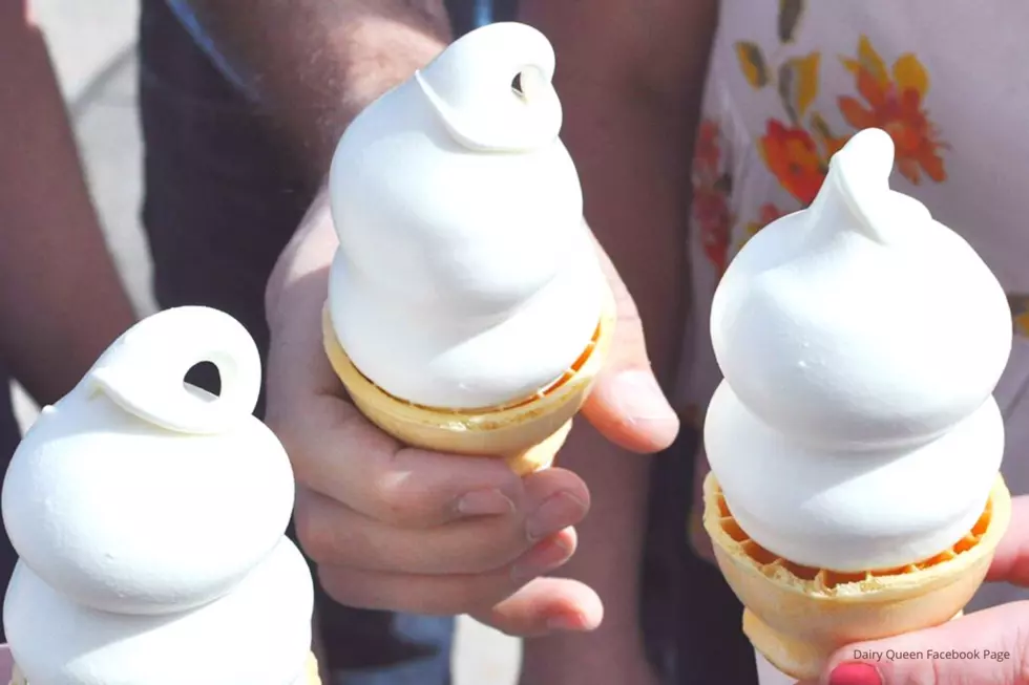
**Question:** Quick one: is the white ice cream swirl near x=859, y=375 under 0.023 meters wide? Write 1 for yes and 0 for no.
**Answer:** 0

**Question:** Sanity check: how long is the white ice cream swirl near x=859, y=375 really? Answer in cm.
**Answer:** 8.8

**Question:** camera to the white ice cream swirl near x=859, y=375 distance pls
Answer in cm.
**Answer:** 35.4

